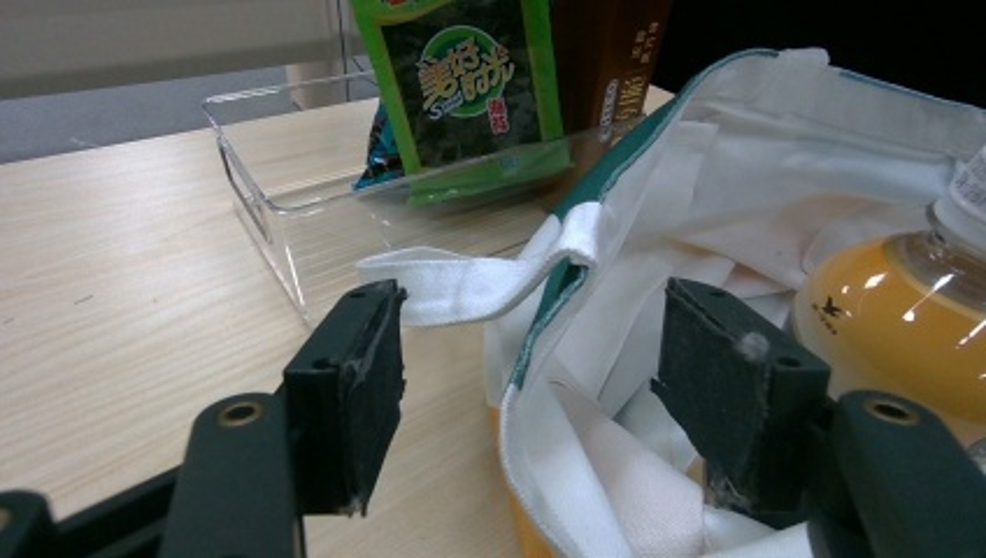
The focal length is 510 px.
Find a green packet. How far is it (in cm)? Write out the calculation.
Position in the image: (461, 52)
Edge pixels: (385, 103), (555, 77)
Span in pixels = √((555 − 385)² + (103 − 77)²) = 172 px
Actual span ≈ 10.8 cm
Depth = focal length × actual span ÷ span in pixels = 510 × 10.8 ÷ 172 = 32.0 cm
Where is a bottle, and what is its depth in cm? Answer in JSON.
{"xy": [889, 310], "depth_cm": 12.4}
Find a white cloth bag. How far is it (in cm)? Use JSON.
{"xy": [796, 156], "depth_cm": 26.2}
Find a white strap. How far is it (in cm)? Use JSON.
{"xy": [463, 287], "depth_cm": 17.2}
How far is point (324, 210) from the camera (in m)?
0.253
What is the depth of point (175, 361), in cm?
25.3
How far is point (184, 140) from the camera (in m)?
0.427
